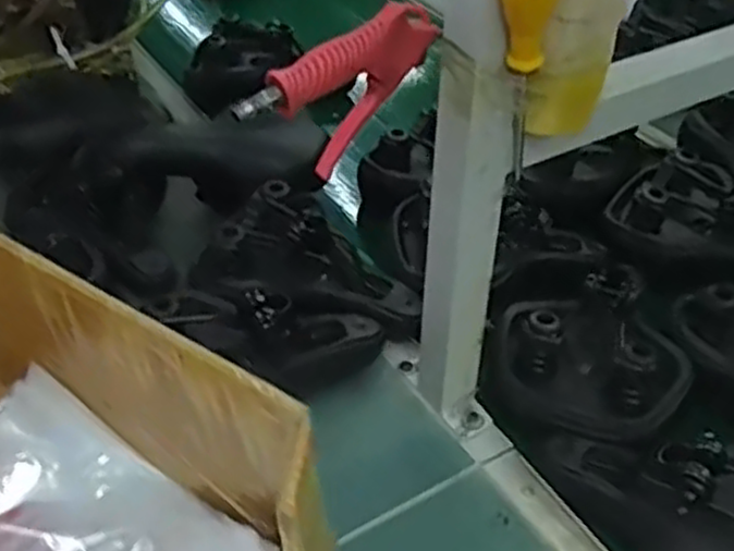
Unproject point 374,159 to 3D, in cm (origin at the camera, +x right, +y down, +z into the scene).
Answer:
(0.9, -14.3, 99.6)

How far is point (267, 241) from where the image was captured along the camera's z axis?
0.841 m

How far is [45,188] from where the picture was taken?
954 mm

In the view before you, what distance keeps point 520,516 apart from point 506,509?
13mm

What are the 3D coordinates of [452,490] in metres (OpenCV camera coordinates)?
(0.074, 0.187, 0.707)

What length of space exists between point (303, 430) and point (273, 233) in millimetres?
420

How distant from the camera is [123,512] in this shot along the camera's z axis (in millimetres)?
630

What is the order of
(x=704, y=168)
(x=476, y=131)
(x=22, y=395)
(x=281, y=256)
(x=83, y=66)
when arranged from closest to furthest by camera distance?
(x=476, y=131), (x=22, y=395), (x=281, y=256), (x=704, y=168), (x=83, y=66)

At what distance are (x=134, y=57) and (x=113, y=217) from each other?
38.6 cm

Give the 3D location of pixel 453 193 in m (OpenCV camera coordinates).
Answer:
(0.066, -0.063, 0.618)

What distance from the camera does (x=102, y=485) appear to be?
2.207 feet

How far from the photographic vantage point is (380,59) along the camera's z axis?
52.4cm

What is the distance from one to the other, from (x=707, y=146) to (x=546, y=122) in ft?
1.716

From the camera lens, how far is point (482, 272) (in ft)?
2.195

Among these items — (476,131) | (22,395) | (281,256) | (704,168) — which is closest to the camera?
(476,131)

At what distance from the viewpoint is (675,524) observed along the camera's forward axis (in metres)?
0.635

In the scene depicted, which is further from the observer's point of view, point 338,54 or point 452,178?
point 452,178

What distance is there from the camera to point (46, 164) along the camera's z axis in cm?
96.1

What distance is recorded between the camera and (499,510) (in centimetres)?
69.1

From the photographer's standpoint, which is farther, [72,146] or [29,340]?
[72,146]

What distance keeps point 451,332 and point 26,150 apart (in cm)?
58.6

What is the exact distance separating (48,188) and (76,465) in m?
0.398

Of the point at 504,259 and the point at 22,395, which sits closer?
the point at 22,395
